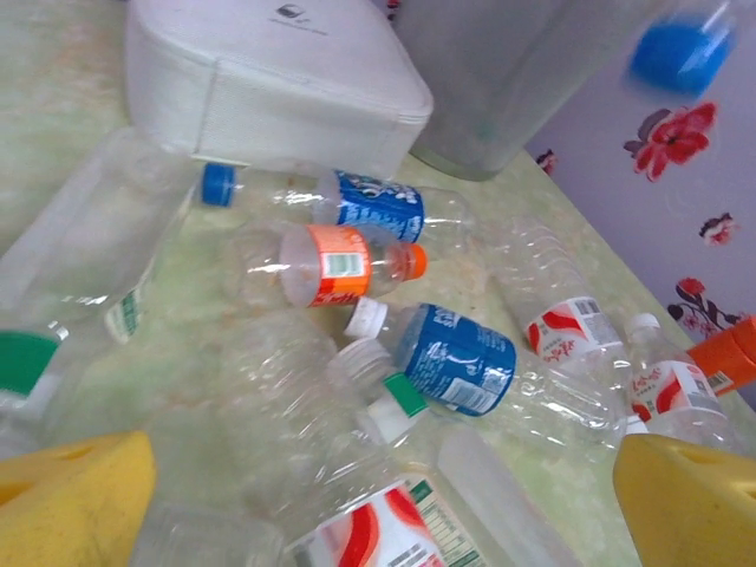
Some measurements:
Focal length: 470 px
Starting at the white-labelled bottle at (670, 395) in the picture, which horizontal direction leads toward the blue-capped bottle at (431, 217), right or left? left
Between the claim that the blue-capped bottle at (431, 217) is further left than the white-labelled bottle at (670, 395) and the claim that the white-labelled bottle at (670, 395) is further left than the blue-capped bottle at (431, 217), which is mistaken, the second claim or the first claim? the second claim
